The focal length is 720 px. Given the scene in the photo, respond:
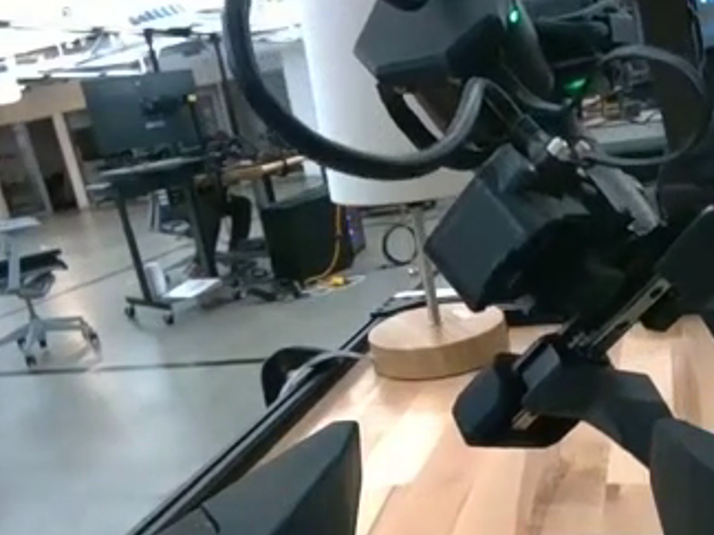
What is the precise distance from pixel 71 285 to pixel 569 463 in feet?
17.296

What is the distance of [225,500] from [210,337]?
3.863 m

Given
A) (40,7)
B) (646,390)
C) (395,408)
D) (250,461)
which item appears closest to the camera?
(646,390)

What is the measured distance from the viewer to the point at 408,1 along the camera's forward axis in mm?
270

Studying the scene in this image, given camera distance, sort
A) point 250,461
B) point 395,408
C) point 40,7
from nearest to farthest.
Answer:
1. point 250,461
2. point 395,408
3. point 40,7

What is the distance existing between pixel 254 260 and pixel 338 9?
3.689 meters

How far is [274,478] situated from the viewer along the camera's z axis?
0.082 meters

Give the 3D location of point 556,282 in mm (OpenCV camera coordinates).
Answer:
(78, 6, 270)

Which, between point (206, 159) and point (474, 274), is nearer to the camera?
point (474, 274)

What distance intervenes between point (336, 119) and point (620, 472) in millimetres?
371

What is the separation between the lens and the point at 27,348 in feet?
13.716

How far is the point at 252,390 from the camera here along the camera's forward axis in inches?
119.01

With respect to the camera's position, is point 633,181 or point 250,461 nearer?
point 633,181

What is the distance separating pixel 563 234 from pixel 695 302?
0.053m

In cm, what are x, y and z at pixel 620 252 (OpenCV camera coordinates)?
(10.0, -0.6, 26.2)

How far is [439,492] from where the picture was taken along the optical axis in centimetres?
45.7

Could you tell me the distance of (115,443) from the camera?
278.7 centimetres

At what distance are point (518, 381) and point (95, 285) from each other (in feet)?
18.240

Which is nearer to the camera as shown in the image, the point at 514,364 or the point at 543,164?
the point at 543,164

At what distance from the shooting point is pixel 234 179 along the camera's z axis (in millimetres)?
4224

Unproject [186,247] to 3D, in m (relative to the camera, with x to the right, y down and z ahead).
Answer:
(-1.073, -0.117, 4.760)

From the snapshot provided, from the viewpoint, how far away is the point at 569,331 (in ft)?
0.913

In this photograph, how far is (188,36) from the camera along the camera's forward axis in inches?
196.76
